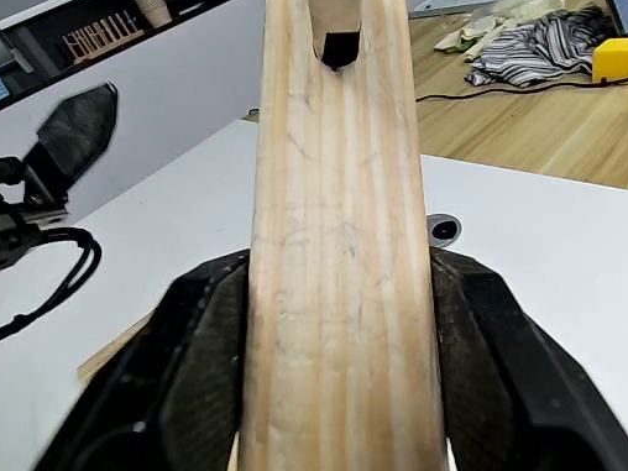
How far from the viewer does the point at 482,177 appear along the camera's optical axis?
45.0cm

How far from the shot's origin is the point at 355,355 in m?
0.08

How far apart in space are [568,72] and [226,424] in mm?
712

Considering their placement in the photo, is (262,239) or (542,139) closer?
(262,239)

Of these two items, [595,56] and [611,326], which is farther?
[595,56]

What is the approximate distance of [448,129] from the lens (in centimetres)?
59.3

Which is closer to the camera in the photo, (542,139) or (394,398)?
(394,398)

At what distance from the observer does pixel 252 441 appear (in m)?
0.07

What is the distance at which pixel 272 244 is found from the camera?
3.41 inches

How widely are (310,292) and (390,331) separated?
19 mm

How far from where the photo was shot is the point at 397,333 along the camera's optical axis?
7.7 cm

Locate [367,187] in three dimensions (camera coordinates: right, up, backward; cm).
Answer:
(1.3, 1.1, -8.9)

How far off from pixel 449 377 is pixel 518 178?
1.379ft

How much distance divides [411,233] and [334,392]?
3.8cm

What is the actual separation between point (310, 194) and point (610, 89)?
24.29 inches

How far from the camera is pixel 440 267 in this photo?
82 millimetres

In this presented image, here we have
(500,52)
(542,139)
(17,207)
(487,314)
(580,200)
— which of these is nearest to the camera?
(487,314)

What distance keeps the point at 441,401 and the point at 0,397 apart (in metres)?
0.60

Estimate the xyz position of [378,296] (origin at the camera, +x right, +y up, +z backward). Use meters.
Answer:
(0.014, -0.013, -0.080)

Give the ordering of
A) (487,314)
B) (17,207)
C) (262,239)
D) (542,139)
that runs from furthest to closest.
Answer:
(542,139), (17,207), (262,239), (487,314)

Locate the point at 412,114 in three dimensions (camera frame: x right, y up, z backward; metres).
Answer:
(0.026, 0.032, -0.098)

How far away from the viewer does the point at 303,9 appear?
110 mm

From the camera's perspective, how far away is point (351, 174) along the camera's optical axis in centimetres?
9.0
